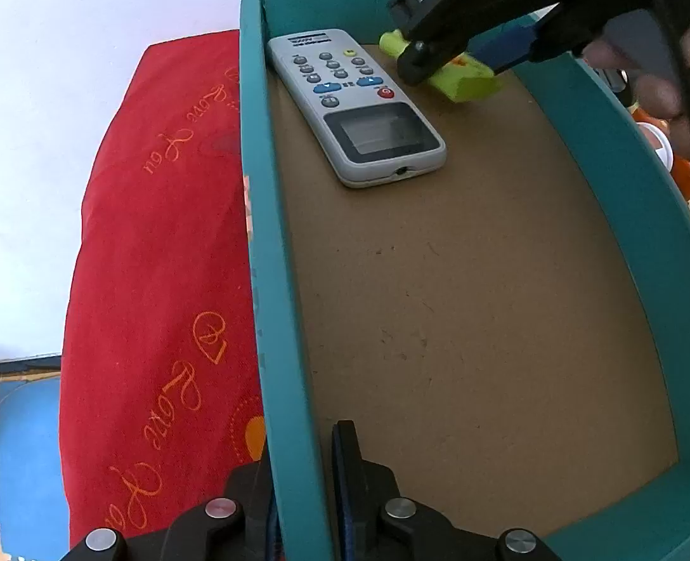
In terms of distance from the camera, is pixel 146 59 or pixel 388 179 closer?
pixel 388 179

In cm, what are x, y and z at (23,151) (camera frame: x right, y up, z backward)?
(-31.1, 14.4, -27.4)

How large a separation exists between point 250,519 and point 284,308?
0.05m

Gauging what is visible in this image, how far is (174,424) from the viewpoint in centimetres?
12.1

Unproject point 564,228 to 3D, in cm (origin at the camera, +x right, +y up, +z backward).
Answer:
(10.9, 2.9, -17.2)

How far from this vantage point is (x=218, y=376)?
12.9cm

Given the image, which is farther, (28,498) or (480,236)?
(28,498)

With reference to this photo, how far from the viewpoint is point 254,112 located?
11.9 centimetres

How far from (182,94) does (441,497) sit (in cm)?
24.3

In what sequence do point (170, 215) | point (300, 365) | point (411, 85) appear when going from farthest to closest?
point (411, 85) > point (170, 215) > point (300, 365)

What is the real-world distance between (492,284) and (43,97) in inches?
14.44

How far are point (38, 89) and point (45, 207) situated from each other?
17.3cm

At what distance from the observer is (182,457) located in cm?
11.6

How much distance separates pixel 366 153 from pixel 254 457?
128 mm

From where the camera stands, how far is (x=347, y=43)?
0.673ft

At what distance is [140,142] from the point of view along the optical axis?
182 mm

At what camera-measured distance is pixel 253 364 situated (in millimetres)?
130

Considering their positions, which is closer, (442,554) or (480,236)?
(442,554)

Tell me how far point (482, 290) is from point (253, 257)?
0.10 metres

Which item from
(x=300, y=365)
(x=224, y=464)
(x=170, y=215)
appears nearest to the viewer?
(x=300, y=365)

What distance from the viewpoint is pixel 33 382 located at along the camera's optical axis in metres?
0.84

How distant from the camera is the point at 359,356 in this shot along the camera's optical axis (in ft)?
0.45

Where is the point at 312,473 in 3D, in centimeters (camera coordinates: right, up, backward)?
(-0.6, -4.0, -7.3)
